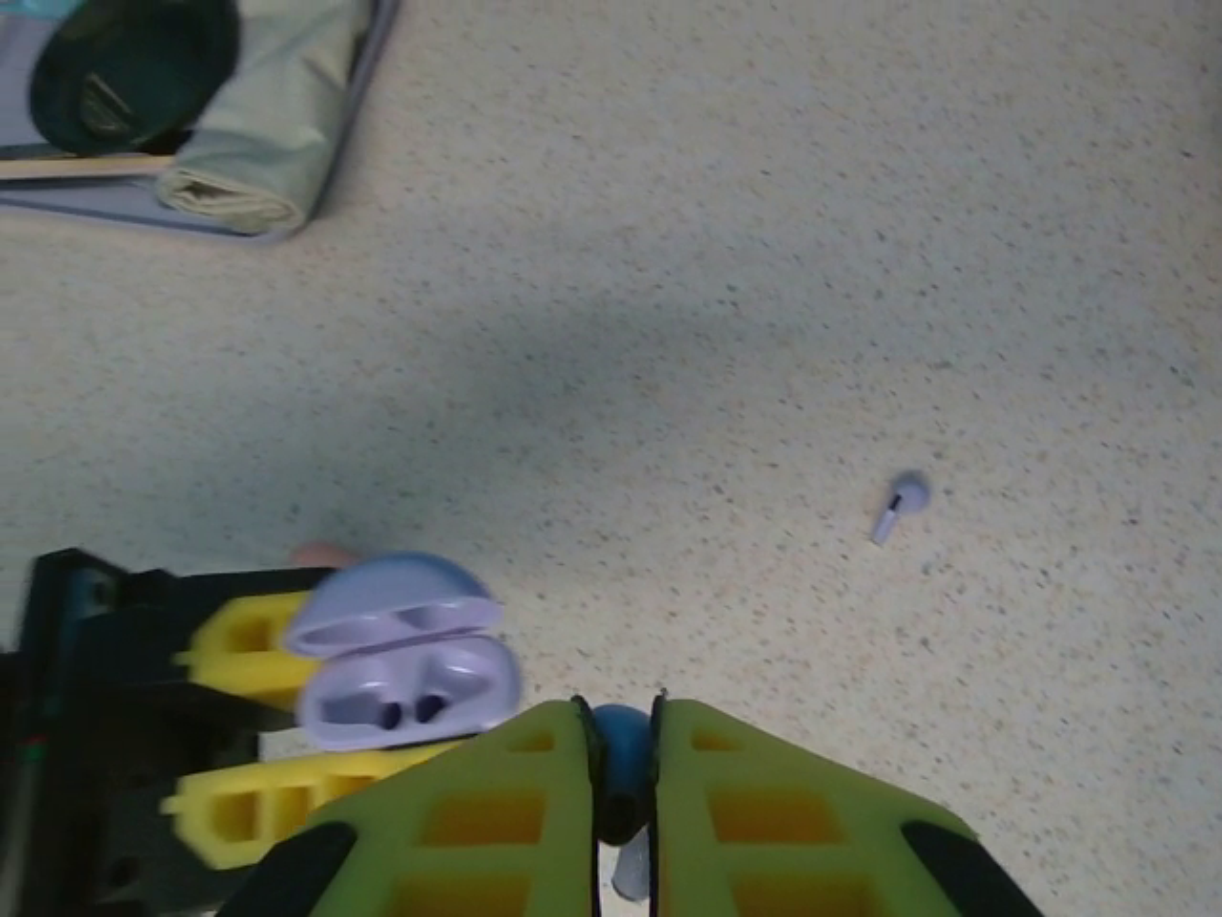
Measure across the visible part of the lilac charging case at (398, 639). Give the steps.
Physical size ≈ 4.1 cm
Edges: (384, 556), (416, 742)
Apparent size = √((416 − 384)² + (742 − 556)²) = 189 px
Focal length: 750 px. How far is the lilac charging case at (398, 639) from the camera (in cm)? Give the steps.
Distance from the camera = focal length × physical size ÷ apparent size = 750 × 4.1 ÷ 189 = 16.3 cm
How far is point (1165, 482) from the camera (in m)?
0.318
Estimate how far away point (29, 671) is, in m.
0.166
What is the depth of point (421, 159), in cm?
44.4
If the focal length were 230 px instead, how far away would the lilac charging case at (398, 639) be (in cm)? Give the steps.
Distance from the camera = focal length × physical size ÷ apparent size = 230 × 4.1 ÷ 189 = 5.0 cm
